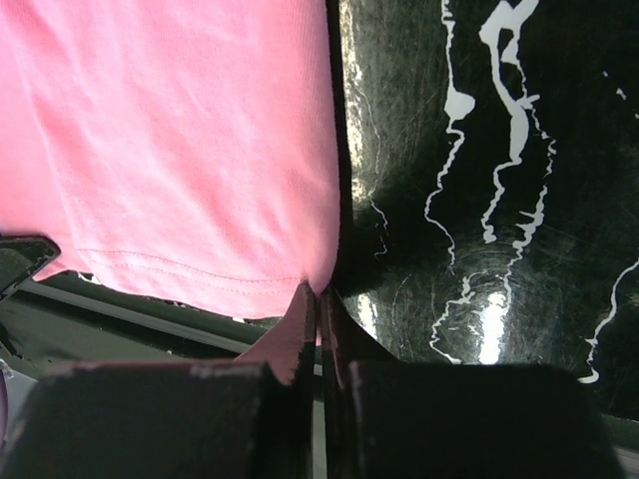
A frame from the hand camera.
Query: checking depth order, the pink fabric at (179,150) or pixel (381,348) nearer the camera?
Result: pixel (381,348)
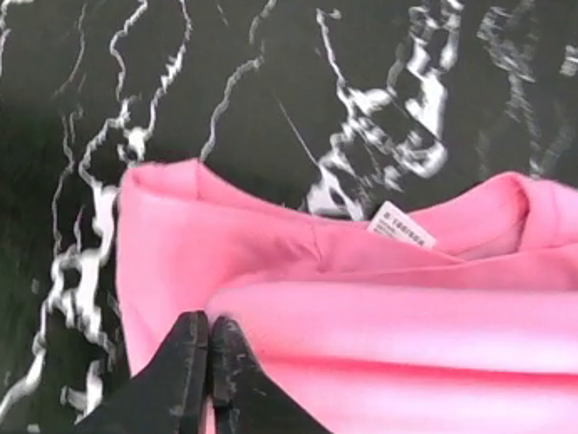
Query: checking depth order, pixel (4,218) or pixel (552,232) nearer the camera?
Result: pixel (4,218)
